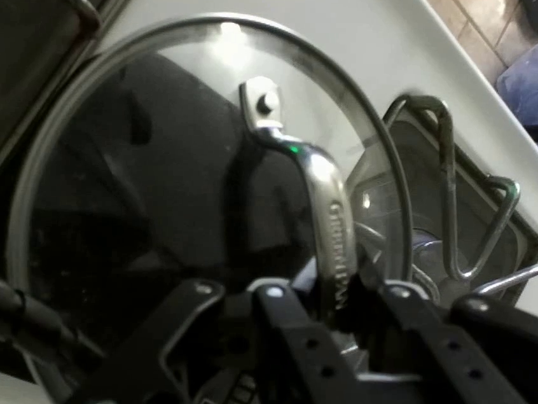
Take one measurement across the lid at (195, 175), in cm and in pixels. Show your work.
Physical span: about 15.0 cm
Endpoints: (14, 199), (393, 149)
Span in the image = sqrt((393 - 14)^2 + (199 - 149)^2) = 382 px
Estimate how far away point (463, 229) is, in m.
0.37
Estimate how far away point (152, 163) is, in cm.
16.3
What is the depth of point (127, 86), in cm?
16.0
